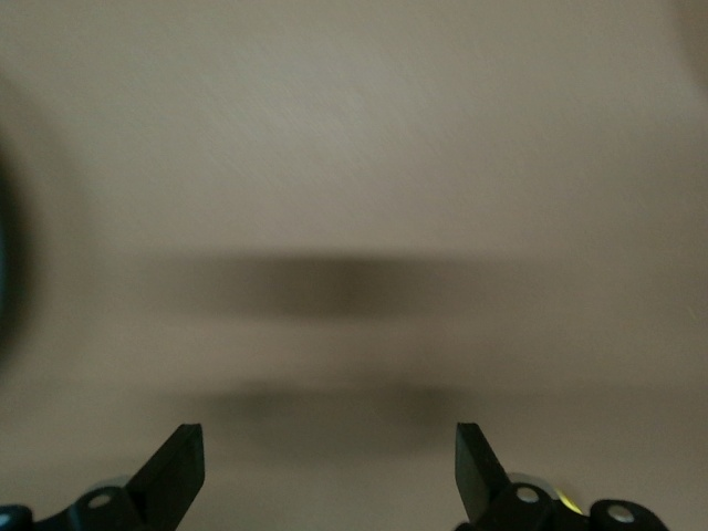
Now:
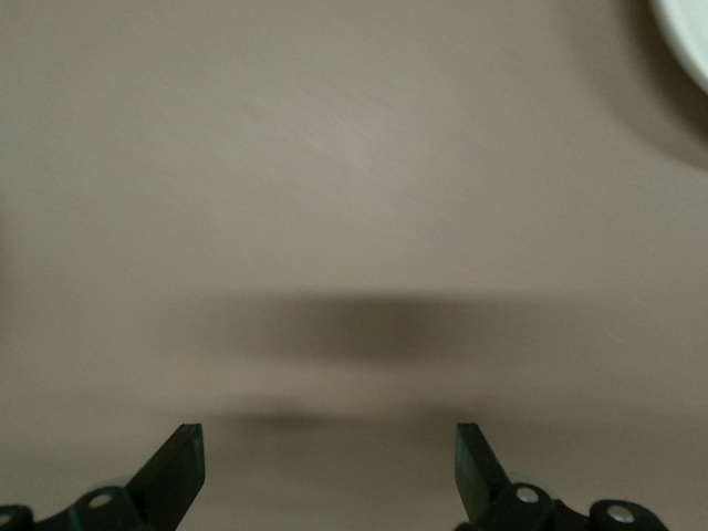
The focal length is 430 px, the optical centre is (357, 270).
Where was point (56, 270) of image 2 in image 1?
[172, 266]
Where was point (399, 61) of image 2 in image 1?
[528, 58]
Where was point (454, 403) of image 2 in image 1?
[557, 385]
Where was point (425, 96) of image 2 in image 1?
[550, 94]
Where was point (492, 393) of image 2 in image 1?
[592, 375]
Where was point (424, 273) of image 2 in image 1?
[539, 266]
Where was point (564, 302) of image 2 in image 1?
[662, 292]
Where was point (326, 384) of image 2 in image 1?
[442, 371]
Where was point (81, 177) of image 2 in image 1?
[199, 170]
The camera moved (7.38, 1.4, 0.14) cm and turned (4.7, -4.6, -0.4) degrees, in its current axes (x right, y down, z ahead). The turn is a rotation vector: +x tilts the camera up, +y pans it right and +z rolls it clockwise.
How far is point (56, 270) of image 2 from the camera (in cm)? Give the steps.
Match in image 1: (172, 266)
Lens distortion: small
Corrected for the turn = (172, 266) rotated by (-4.7, 4.6, 0.4) degrees = (211, 300)
Parallax in x = 211 − 56 = 155 px
Pixels from centre = 211 − 357 = -146 px
Depth = (focal length × move right − pixels from centre × move ahead) / parallax = (430 × 7.38 − (-146) × 0.14) / 155 = (3173.4 − (-20.44)) / 155 = 3193.84 / 155 = 20.6 cm
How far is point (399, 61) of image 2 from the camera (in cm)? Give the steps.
Match in image 1: (528, 58)
Lens distortion: small
Corrected for the turn = (528, 58) rotated by (-4.7, 4.6, 0.4) degrees = (564, 95)
Parallax in x = 564 − 399 = 165 px
Pixels from centre = 564 − 357 = 207 px
Depth = (focal length × move right − pixels from centre × move ahead) / parallax = (430 × 7.38 − 207 × 0.14) / 165 = (3173.4 − 28.98) / 165 = 3144.42 / 165 = 19.1 cm
